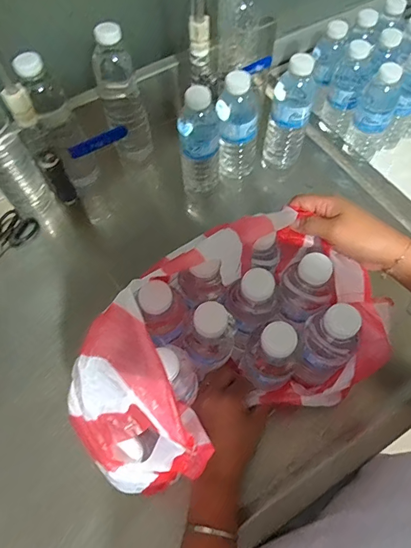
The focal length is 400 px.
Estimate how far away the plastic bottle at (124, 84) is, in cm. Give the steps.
Endpoints: (100, 22), (140, 164)
Physical size ≈ 21.4 cm
Size in the image = √((140 − 100)² + (164 − 22)²) = 148 px
Depth = focal length × physical size / size in the image = 400 × 21.4 / 148 = 57.8 cm
